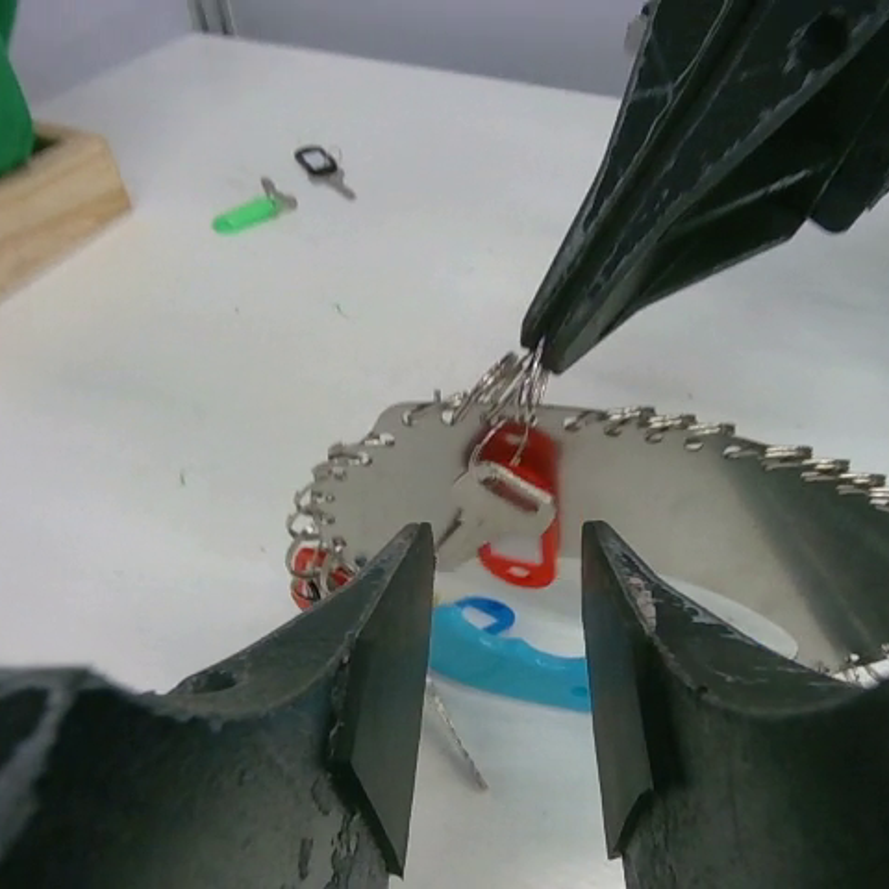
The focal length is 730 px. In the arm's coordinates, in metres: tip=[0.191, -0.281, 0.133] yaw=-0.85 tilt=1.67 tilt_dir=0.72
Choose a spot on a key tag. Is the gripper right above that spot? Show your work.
Key tag: pixel (528, 452)
Spot straight below the gripper: (515, 772)
Gap right in the picture ≈ 0.006 m
Gap up in the picture ≈ 0.029 m
Picture right, in the arm's axes = (cos(yaw), sin(yaw)) = (cos(-0.85), sin(-0.85)) = (0.660, -0.751)
Picture up, in the arm's axes = (-sin(yaw), cos(yaw)) = (0.751, 0.660)
Move = gap right × picture right + gap up × picture up = 0.006 × (0.660, -0.751) + 0.029 × (0.751, 0.660) = (0.026, 0.015) m
New position = tip + move = (0.191, -0.281) + (0.026, 0.015) = (0.217, -0.266) m
Distance to move = √(0.026² + 0.015²) = 0.030 m
Lined up (within 0.02 m)? 0.030 ≥ 0.02, so no
